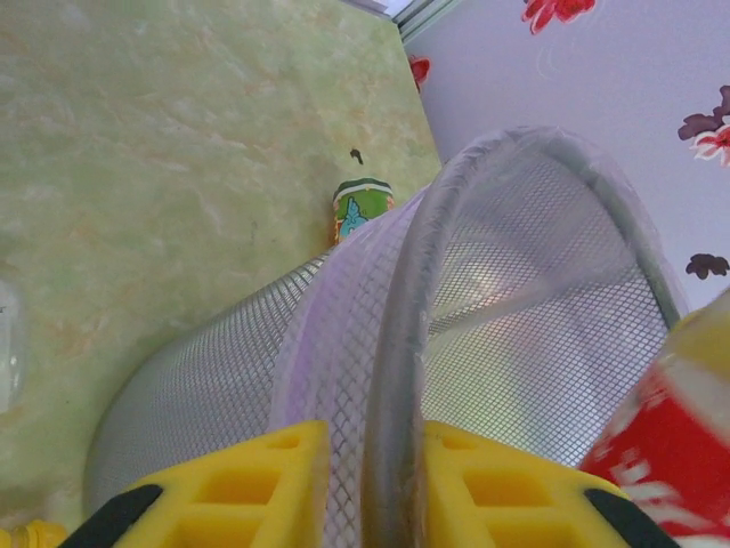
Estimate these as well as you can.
Which is nearer to the camera, would you say: the surface at column 611, row 292 or the surface at column 260, row 22? -> the surface at column 611, row 292
Compared with the surface at column 439, row 45, is the surface at column 131, row 203 farther from the camera? (Y/N) -> N
depth check: the surface at column 126, row 204 vs the surface at column 75, row 426, which is farther -> the surface at column 126, row 204
How far away does the surface at column 647, row 338 sit from the point where this was shot? -> 9.1 inches
what's the real distance the surface at column 131, row 203 to the surface at column 260, row 22 -> 10.5 inches
